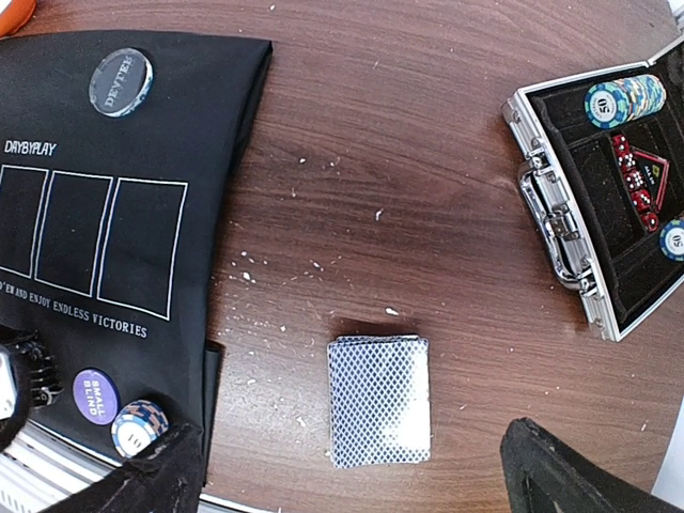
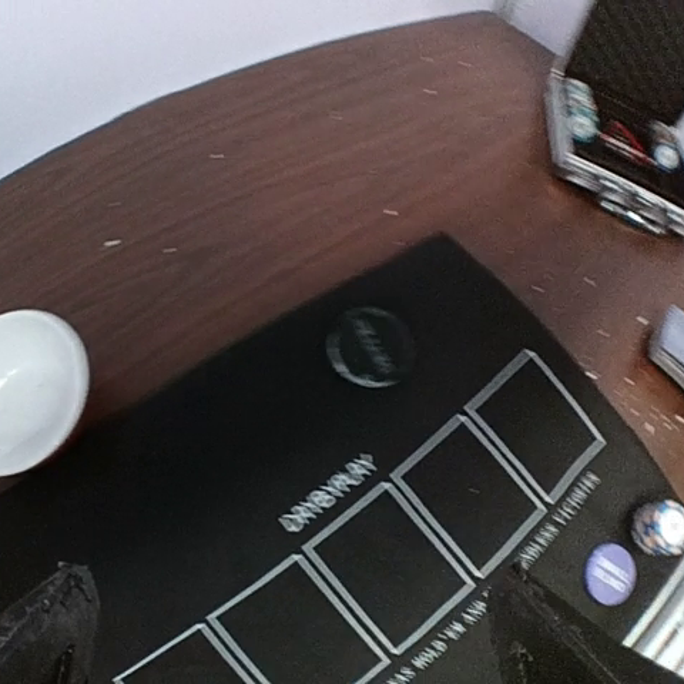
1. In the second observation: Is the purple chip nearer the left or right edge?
right
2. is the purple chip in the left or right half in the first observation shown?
left
